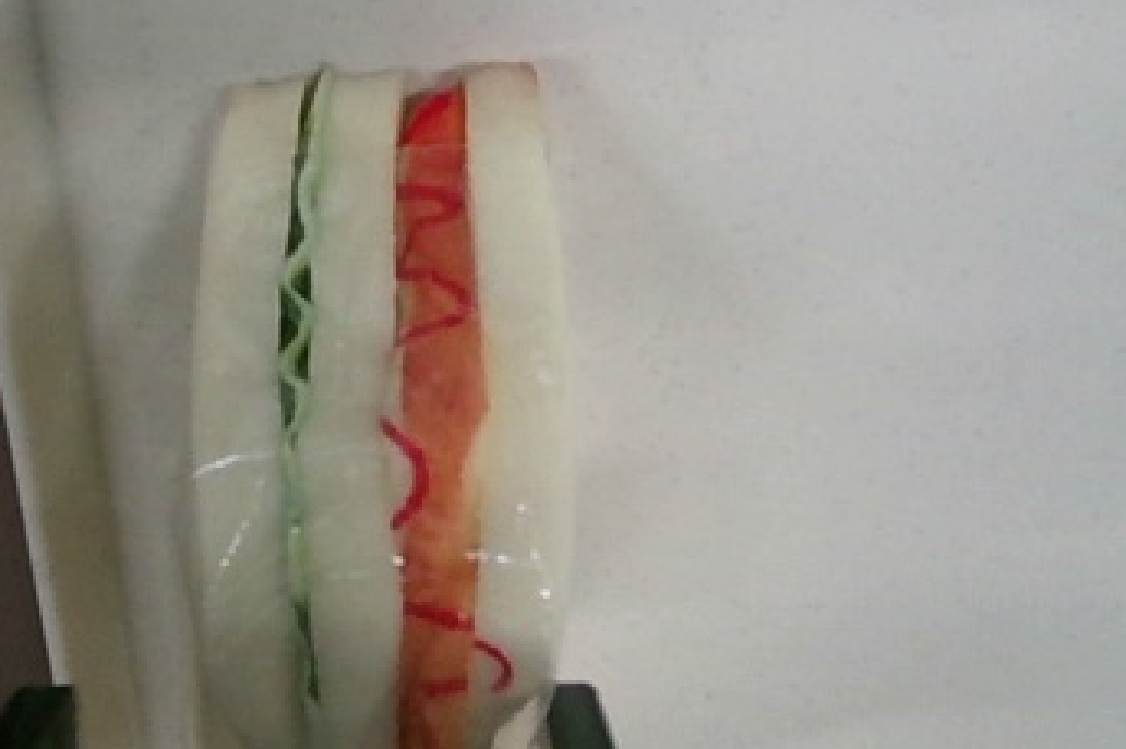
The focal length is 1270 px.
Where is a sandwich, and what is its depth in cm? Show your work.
Position in the image: (378, 508)
Endpoints: (195, 544), (571, 548)
Span in pixels = sqrt((571 - 195)**2 + (548 - 544)**2) = 376 px
Real span ~ 4.4 cm
Distance = focal length * real span / span in pixels = 1270 * 4.4 / 376 = 14.9 cm
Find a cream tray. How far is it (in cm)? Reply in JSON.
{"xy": [1003, 279], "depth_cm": 21.7}
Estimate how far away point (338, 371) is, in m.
0.150
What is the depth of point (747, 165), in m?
0.207
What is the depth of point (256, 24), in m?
0.192
